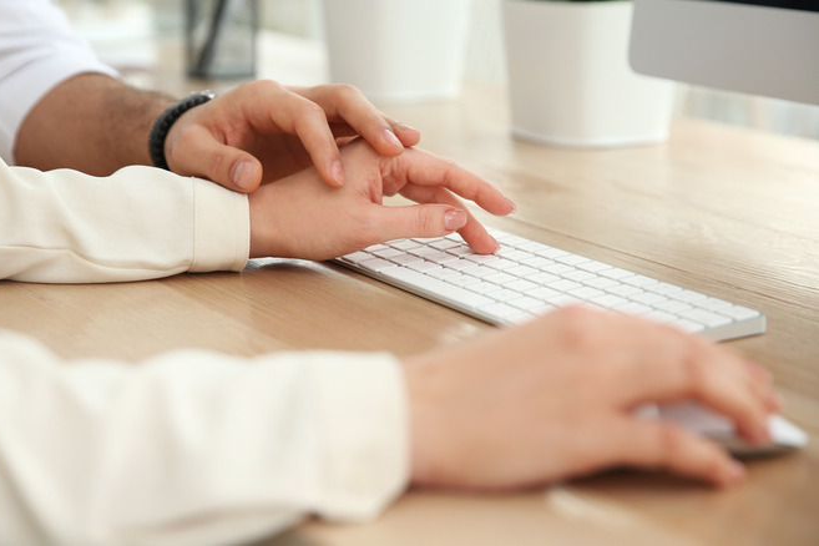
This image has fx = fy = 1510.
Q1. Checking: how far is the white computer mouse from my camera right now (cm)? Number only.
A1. 62.6

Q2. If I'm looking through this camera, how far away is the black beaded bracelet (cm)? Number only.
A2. 101.0

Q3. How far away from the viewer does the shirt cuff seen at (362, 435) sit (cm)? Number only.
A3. 60.3

